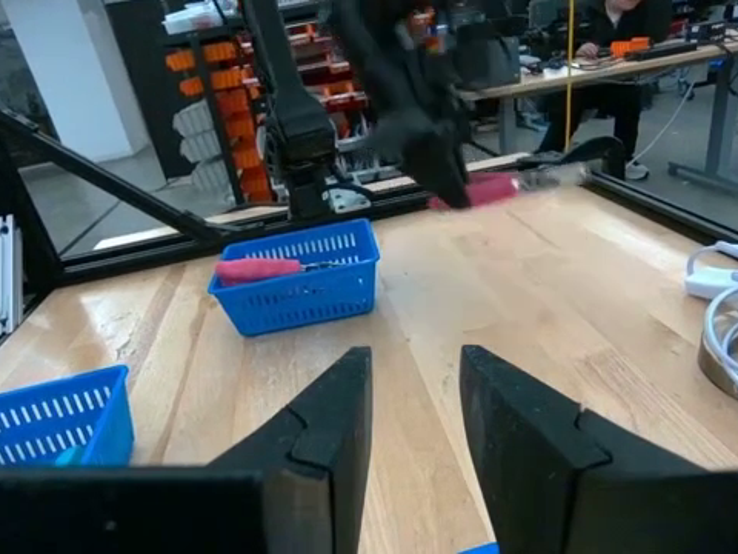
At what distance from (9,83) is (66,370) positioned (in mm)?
5091

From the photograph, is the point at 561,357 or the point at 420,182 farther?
the point at 420,182

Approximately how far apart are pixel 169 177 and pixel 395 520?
3.84 metres

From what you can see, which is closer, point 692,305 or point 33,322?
point 692,305

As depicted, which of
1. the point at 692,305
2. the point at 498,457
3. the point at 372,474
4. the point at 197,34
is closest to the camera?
the point at 498,457

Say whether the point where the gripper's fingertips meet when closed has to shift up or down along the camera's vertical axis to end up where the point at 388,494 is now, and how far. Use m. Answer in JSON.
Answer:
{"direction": "down", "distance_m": 0.103}

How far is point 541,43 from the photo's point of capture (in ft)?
7.90

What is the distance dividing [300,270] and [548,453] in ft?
1.33

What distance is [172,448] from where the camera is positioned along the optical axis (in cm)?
34.3

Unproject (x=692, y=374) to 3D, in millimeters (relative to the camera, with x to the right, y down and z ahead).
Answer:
(208, 63, 319)

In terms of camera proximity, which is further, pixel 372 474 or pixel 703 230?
pixel 703 230

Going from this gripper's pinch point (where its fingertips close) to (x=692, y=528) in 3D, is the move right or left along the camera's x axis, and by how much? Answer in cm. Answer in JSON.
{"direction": "right", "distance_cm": 1.6}

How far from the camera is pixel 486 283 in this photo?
475 millimetres

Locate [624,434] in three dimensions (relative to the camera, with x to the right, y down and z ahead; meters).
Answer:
(0.034, 0.021, 0.066)

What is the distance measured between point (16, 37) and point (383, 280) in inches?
200.56

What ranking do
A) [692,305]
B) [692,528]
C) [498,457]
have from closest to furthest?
[692,528] < [498,457] < [692,305]

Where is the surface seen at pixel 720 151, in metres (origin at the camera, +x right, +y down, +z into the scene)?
(1.865, -0.665, 2.634)

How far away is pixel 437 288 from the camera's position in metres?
0.48

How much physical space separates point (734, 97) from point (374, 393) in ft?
9.96

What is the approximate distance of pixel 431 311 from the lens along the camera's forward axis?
0.45 m

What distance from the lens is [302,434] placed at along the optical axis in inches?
2.60

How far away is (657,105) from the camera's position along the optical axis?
380.0 centimetres

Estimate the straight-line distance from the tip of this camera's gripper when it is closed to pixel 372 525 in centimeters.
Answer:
19.0

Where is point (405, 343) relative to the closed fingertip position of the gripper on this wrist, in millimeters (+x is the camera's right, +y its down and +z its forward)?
(19, 36, 299)

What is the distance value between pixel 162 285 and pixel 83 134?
180.35 inches

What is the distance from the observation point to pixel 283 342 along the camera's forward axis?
1.454ft

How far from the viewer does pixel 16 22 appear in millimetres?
4024
